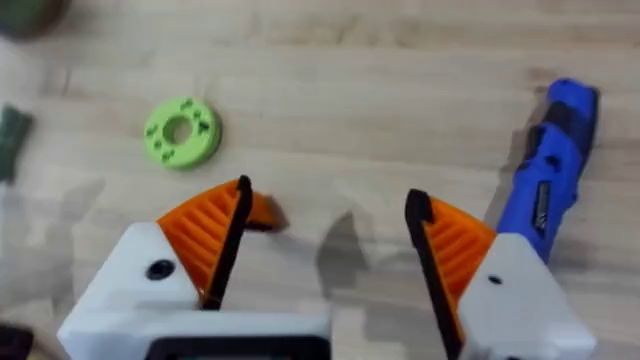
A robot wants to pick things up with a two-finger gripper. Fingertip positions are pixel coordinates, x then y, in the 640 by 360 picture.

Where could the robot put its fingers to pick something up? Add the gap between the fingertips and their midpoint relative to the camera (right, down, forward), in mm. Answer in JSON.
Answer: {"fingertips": [[155, 166], [226, 142]], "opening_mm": 90, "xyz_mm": [-156, -24, 427]}

